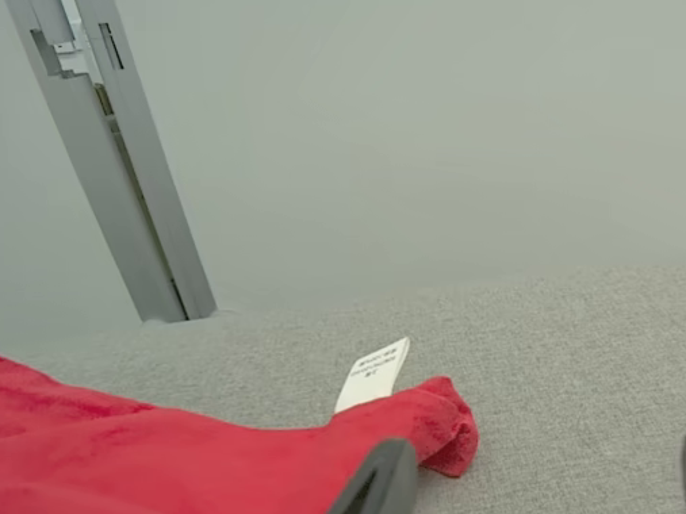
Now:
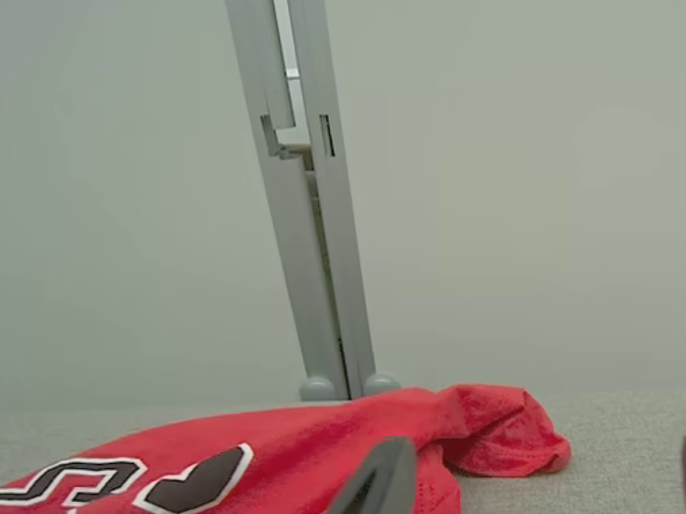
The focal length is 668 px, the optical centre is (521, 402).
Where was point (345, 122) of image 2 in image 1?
[129, 30]
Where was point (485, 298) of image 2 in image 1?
[321, 215]
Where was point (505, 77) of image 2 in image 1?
out of view
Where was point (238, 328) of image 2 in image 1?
[54, 277]
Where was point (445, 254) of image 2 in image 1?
[270, 171]
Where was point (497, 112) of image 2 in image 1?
[298, 7]
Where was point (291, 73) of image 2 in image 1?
out of view
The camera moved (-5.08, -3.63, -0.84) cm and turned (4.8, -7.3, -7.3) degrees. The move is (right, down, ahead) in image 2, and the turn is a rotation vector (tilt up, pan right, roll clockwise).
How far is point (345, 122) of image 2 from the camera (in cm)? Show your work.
Match in image 1: (129, 30)
Lens distortion: too large to triangulate
Depth by eye ~ 60.0 cm
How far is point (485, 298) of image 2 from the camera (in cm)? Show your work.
Match in image 1: (321, 215)
Lens distortion: small
Corrected for the turn = (321, 215) rotated by (-4.8, 7.3, 7.3) degrees = (434, 261)
Disparity in x = 434 - 485 = -51 px
Pixels from centre = 434 - 521 = -87 px
Depth = (focal length * move right - pixels from centre * move ahead) / disparity = (668 * (-5.08) - (-87) * (-0.84)) / (-51) = (-3393.44 - 73.08) / (-51) = -3466.52 / (-51) = 68.0 cm
